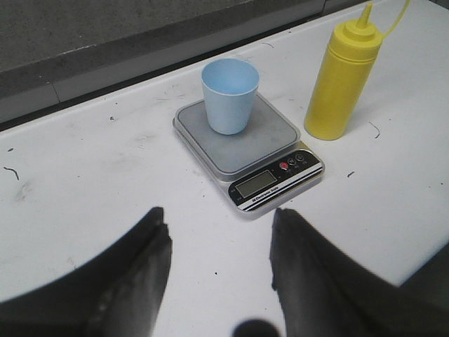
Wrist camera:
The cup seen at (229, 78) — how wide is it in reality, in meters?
That'd be about 0.067 m.

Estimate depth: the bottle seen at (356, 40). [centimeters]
That's 41.6 cm.

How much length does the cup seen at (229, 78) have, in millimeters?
It's 99 mm long.

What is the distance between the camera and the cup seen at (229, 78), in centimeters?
About 46.4 cm from the camera.

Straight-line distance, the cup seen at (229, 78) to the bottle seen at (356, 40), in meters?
Straight line: 0.162 m.

